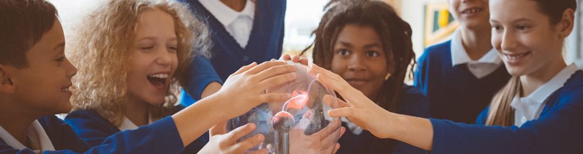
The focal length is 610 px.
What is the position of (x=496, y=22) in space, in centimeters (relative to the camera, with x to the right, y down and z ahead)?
(46, -12, 137)

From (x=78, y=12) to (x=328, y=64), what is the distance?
56 cm

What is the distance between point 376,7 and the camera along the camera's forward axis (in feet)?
4.66

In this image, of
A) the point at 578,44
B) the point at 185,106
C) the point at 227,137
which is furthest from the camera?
the point at 578,44

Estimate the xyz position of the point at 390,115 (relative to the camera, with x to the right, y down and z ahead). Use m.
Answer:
(0.15, 0.06, 0.95)

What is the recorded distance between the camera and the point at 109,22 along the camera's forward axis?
4.07 ft

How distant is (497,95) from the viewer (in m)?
1.48

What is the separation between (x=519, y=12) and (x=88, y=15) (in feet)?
3.02

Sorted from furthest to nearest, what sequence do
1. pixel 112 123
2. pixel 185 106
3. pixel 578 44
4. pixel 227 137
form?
pixel 578 44, pixel 185 106, pixel 112 123, pixel 227 137

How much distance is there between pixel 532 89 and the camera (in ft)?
4.58

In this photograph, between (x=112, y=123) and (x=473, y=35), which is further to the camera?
(x=473, y=35)

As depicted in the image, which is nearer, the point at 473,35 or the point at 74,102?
the point at 74,102

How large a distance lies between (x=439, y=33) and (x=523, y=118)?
285 cm

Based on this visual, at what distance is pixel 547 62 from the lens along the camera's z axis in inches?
53.4

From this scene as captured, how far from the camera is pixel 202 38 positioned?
1.37m

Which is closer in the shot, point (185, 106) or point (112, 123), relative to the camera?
point (112, 123)

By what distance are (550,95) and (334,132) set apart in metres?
0.65

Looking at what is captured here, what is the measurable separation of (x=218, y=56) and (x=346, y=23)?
301 mm

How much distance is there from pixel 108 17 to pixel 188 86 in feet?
0.73

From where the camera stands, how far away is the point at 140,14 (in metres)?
1.25

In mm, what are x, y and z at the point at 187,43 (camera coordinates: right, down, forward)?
(-229, -73, 1343)

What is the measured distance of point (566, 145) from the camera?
1.20m

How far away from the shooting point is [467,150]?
105 cm
